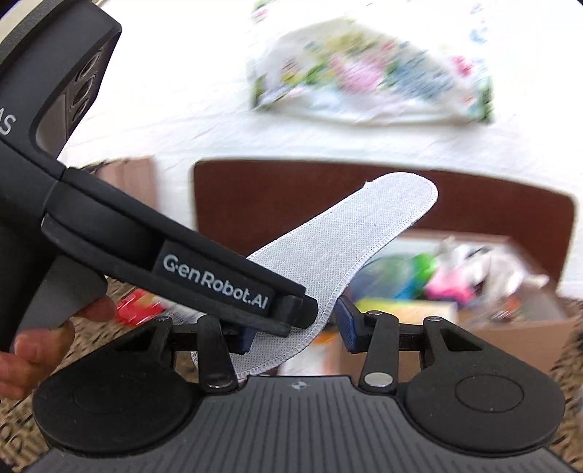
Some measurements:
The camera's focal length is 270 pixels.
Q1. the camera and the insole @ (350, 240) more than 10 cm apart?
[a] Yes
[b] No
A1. [a]

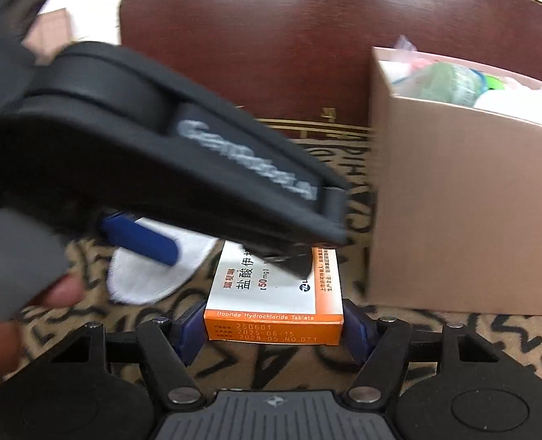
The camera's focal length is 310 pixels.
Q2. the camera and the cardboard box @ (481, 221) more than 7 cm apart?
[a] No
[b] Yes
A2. [b]

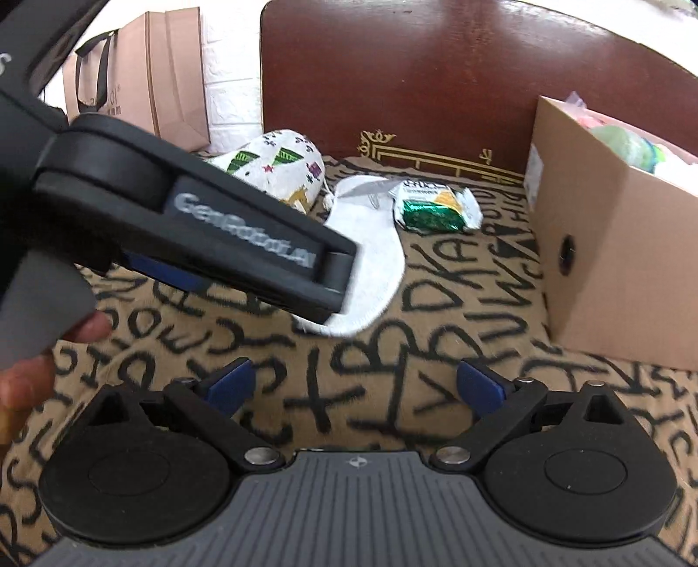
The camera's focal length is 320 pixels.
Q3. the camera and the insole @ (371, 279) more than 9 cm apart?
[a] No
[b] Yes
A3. [b]

